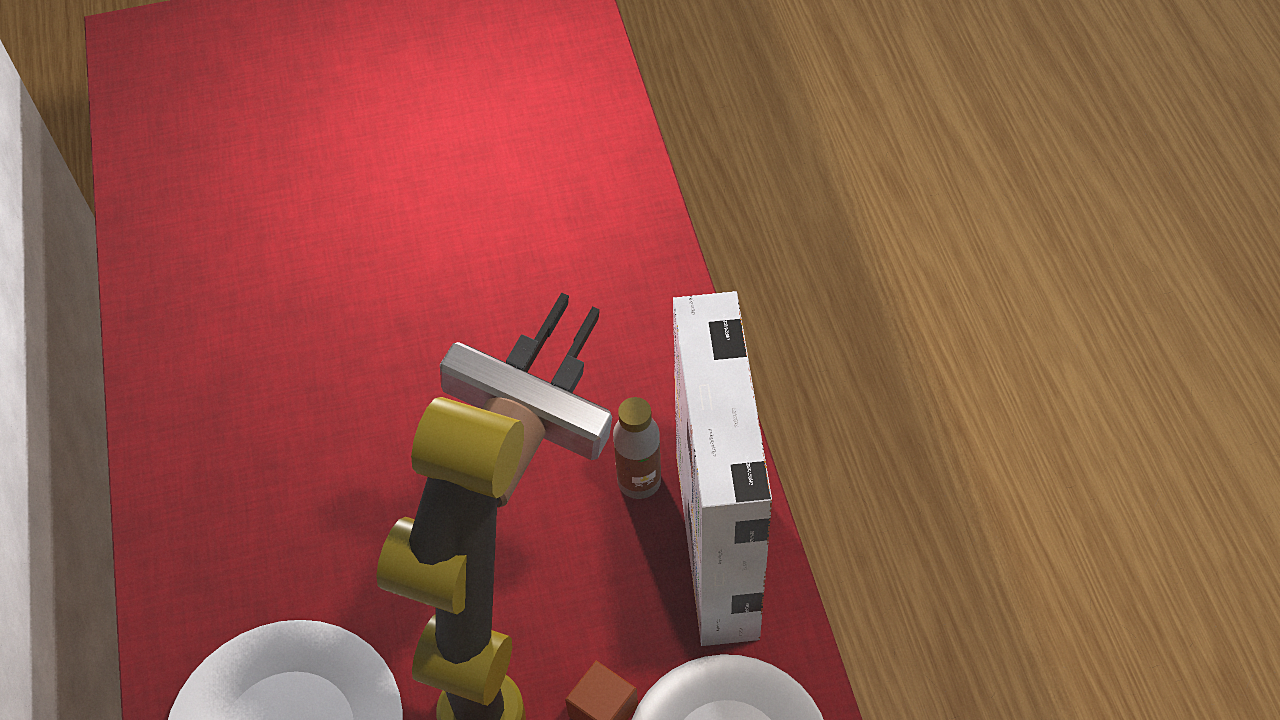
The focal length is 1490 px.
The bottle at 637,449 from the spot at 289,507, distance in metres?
0.36 m
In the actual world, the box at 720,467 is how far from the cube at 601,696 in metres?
0.27 m
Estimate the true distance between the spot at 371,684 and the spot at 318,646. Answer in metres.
0.06 m
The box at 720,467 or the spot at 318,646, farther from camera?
the spot at 318,646
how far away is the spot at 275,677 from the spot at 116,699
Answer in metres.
0.48 m
